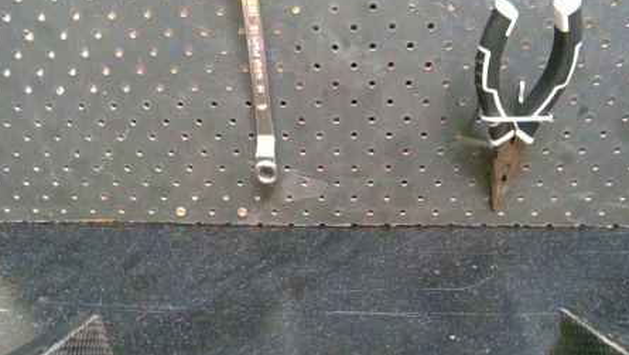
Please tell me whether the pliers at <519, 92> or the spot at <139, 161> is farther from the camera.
spot at <139, 161>
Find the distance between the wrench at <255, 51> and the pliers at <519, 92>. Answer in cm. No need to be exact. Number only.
19
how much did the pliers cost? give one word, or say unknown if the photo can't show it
unknown
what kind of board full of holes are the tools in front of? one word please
pegboard
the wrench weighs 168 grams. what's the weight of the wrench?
168 grams
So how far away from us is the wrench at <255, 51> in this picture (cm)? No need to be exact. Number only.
32
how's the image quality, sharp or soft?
a bit soft and grainy
